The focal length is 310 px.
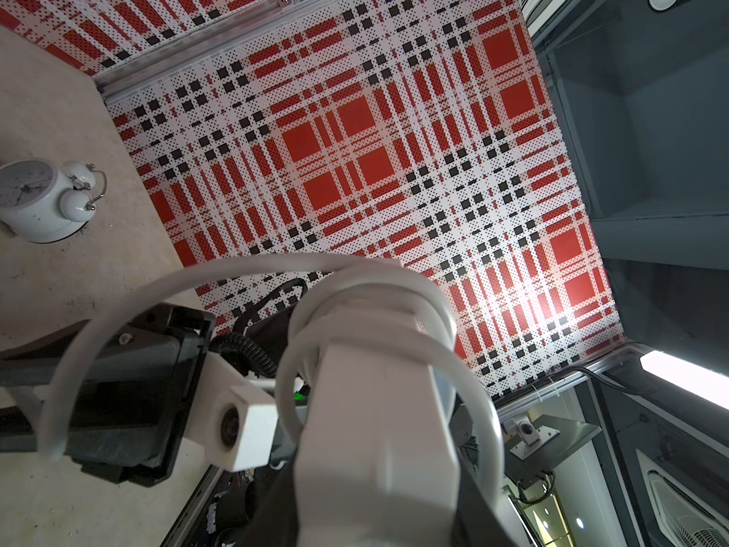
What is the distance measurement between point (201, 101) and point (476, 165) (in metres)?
0.657

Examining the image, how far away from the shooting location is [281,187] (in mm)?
736

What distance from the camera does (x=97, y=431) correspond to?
6.14 inches

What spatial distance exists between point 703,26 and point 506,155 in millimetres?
2580

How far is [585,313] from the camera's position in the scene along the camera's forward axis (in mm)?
798

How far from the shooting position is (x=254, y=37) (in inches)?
27.41

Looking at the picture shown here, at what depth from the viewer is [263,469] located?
0.254 feet

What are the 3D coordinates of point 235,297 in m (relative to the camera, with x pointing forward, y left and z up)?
(0.764, 0.314, -0.055)

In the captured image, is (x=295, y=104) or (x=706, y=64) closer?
(x=295, y=104)

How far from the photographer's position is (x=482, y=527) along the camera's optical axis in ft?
0.206

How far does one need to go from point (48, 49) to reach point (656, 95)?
3553 millimetres

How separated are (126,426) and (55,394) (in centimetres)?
3.7

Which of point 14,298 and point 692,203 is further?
point 692,203

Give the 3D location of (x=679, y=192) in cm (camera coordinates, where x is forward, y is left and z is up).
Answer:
(242.2, -258.2, 62.6)

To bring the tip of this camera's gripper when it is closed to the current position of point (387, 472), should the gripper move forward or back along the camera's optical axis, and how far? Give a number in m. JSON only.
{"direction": "back", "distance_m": 0.031}

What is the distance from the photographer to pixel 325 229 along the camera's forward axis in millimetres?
751

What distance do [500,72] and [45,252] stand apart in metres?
0.901

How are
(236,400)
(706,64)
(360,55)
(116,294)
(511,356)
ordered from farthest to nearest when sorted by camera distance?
(706,64) → (511,356) → (360,55) → (116,294) → (236,400)

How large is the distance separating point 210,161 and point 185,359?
658 millimetres

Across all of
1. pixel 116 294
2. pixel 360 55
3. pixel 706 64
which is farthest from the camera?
pixel 706 64

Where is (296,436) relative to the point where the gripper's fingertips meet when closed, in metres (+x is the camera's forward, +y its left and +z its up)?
(0.023, 0.029, -0.008)

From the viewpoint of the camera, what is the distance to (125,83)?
682 mm

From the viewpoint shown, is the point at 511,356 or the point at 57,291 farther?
the point at 511,356

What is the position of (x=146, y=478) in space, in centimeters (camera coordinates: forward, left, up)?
(18.9, 13.0, -11.4)

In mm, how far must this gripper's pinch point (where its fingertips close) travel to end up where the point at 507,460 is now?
852

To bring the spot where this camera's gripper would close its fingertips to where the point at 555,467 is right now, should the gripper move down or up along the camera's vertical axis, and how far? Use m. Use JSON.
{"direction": "down", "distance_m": 0.326}

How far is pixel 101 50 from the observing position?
61.8 centimetres
